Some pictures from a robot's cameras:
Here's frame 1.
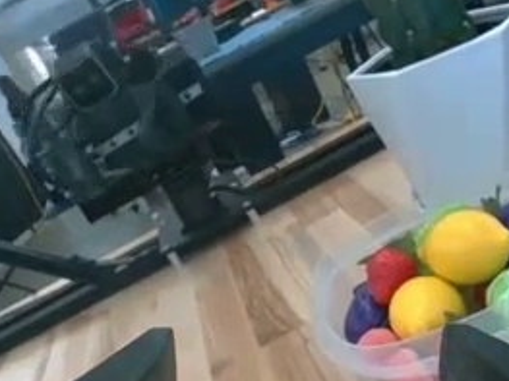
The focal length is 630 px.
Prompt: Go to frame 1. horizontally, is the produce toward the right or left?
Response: Right.

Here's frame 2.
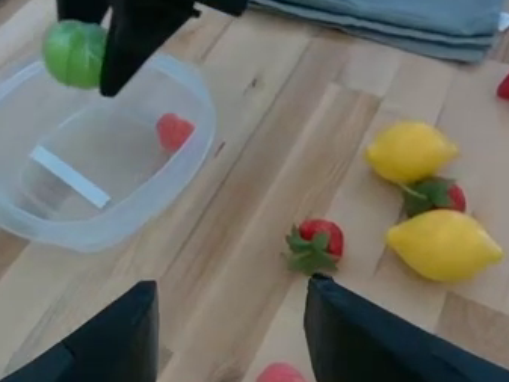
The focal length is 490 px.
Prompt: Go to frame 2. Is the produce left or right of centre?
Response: Right.

